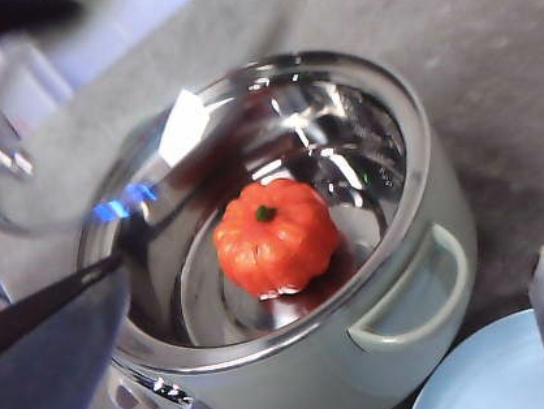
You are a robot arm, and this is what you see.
Which vertical rule-of-thirds line is the steamer nearer to: left or right?
Right.
To approach the steamer from the side away from the orange pumpkin, do I come in from the left or right, in the camera view?
Right.
